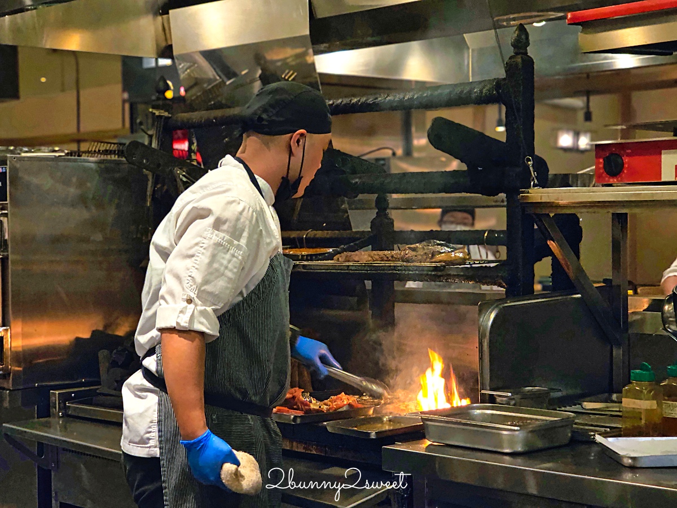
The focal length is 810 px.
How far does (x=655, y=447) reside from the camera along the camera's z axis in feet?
6.28

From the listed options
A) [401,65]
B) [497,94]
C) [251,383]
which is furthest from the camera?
[401,65]

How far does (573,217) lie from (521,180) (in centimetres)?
27

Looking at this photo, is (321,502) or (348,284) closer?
(321,502)

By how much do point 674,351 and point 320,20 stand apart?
5.97 feet

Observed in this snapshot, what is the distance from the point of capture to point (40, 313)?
342 cm

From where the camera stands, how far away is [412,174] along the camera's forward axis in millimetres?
2801

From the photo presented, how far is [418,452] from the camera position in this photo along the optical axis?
2.03m

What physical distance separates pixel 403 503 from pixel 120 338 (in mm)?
1877

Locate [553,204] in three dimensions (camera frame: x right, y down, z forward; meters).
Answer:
(0.63, -0.15, 2.37)

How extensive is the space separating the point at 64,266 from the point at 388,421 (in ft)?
5.67

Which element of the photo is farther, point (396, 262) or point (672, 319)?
point (396, 262)

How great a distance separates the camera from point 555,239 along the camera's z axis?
247 centimetres

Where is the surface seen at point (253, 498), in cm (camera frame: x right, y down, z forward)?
(-22, 61, 204)

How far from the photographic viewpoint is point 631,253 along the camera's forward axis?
3.66 m

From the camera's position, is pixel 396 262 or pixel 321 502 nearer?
pixel 321 502

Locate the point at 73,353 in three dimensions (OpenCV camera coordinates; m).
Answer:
(-1.15, 0.43, 3.54)

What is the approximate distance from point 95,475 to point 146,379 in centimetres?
119

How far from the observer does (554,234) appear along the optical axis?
2.47m

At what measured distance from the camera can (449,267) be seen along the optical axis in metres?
2.59

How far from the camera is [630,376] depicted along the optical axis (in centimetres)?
238

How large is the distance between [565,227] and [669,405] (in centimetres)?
74

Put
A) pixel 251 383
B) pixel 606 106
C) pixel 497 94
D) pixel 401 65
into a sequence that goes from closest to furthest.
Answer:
1. pixel 251 383
2. pixel 497 94
3. pixel 401 65
4. pixel 606 106
